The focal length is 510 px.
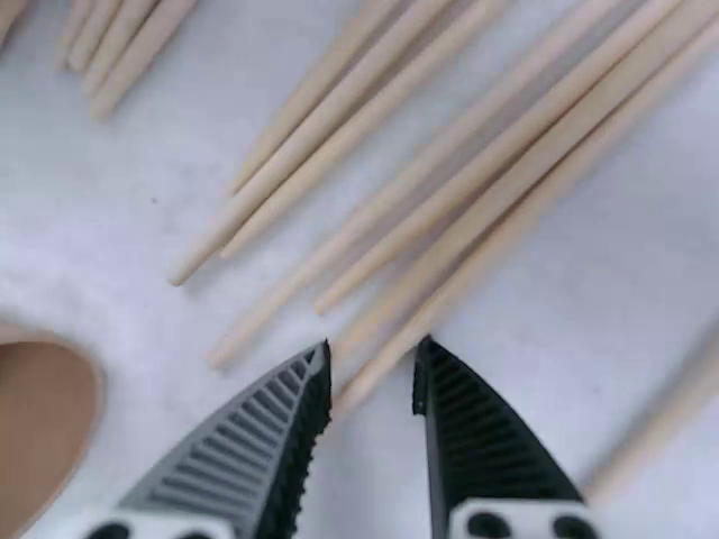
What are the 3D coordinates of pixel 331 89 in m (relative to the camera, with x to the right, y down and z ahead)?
(-0.007, -0.047, 0.132)

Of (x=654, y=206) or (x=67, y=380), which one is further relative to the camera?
(x=67, y=380)

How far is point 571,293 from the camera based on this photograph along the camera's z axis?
0.128 m

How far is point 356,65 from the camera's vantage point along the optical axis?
5.00 inches

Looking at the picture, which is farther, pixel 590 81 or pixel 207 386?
pixel 207 386

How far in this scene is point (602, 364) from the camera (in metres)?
0.129

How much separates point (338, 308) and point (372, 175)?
0.039 meters

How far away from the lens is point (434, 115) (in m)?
0.128

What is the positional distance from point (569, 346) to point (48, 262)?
163 mm

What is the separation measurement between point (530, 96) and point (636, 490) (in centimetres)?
10.3

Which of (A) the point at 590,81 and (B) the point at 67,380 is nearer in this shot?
(A) the point at 590,81

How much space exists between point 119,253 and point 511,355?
0.403 feet

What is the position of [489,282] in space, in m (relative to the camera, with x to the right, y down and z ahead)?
(0.034, 0.003, 0.133)

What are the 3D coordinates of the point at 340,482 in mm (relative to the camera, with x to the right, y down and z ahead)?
(-6, 64, 155)

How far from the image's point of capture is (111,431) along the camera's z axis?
0.178m

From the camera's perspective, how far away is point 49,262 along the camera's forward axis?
6.66 inches

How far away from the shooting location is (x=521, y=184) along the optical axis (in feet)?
0.396

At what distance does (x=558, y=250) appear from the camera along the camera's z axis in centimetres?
12.7

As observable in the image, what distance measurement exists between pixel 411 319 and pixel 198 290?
0.067 metres

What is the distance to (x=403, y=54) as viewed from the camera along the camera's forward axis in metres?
0.126

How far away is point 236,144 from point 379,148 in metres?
0.041
